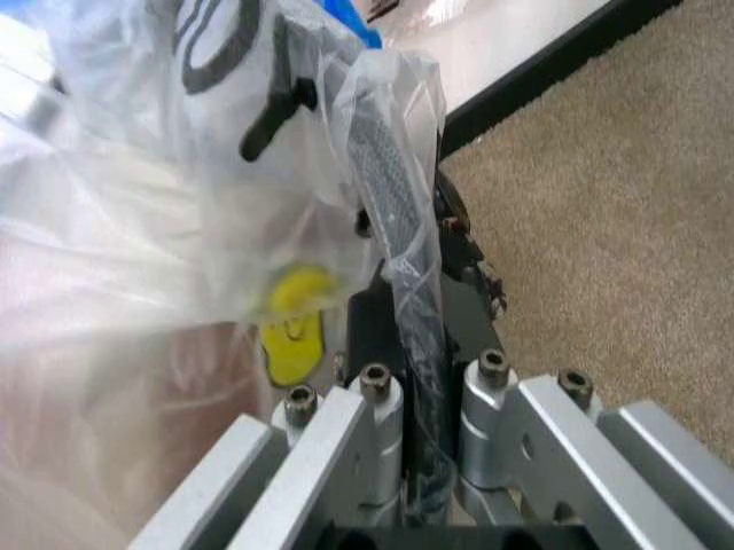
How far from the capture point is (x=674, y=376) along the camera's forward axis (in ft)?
1.135

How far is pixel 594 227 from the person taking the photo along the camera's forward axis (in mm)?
419

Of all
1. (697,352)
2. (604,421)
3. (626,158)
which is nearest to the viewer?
(604,421)

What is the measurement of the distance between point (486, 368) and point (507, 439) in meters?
0.012

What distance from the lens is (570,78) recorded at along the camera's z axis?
18.97 inches

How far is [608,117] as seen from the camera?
1.462ft

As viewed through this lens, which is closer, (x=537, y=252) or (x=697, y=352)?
(x=697, y=352)

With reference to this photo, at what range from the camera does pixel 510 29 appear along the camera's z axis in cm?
43.6

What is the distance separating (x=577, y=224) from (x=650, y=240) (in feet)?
0.231

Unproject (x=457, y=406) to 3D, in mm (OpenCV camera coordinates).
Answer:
(24, 25, 96)

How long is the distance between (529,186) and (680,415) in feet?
0.787

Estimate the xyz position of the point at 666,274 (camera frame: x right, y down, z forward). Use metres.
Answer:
(0.307, -0.003, 0.372)

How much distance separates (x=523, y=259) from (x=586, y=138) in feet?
0.451

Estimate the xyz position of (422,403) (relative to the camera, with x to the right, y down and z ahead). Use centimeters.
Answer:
(1.5, 2.4, 9.5)

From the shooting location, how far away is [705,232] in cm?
36.6

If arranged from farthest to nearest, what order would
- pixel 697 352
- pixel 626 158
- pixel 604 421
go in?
1. pixel 626 158
2. pixel 697 352
3. pixel 604 421

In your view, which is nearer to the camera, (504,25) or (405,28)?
(405,28)

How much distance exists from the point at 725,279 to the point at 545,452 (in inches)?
16.30

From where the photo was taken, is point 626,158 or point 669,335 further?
point 626,158

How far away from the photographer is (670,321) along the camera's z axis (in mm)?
360

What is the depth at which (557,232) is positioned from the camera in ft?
1.436

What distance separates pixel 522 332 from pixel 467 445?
368 mm

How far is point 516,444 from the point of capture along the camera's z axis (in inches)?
3.18
